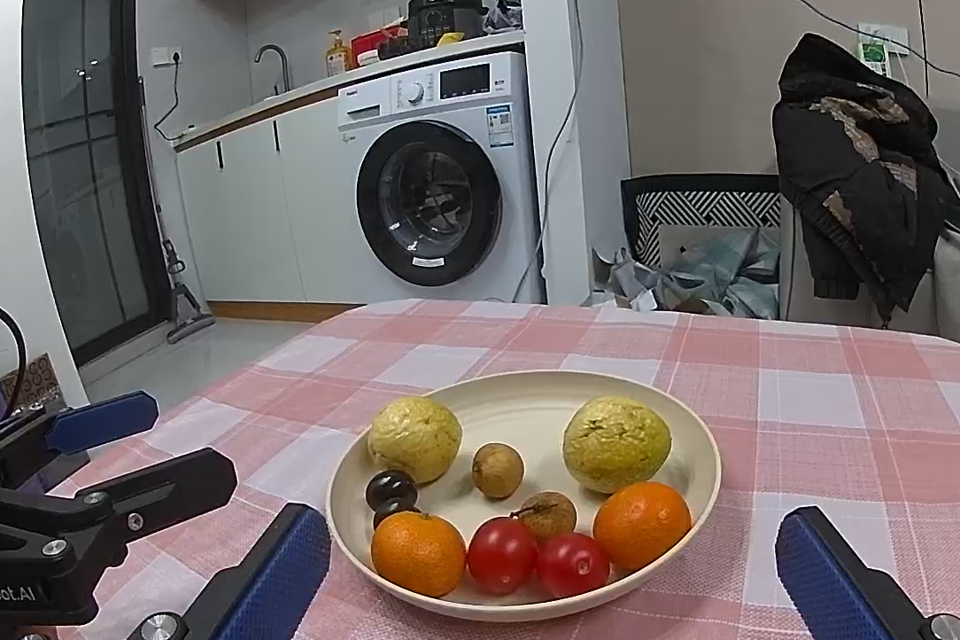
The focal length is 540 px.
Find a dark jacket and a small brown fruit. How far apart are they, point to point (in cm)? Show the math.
Dark jacket: pixel (860, 167), depth ≈ 84.0 cm
Small brown fruit: pixel (495, 463), depth ≈ 26.7 cm
Difference in the image plane ≈ 72.2 cm
Depth difference = 84.0 - 26.7 = 57.3 cm
Total distance = √(difference in the image plane² + depth difference²) = √(72.2² + 57.3²) = 92.2 cm
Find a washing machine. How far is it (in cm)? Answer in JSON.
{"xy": [427, 183], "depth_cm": 163.3}
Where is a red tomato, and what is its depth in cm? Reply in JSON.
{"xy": [506, 547], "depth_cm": 20.5}
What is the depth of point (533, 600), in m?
0.211
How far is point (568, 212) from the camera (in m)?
1.396
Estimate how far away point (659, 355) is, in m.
0.429
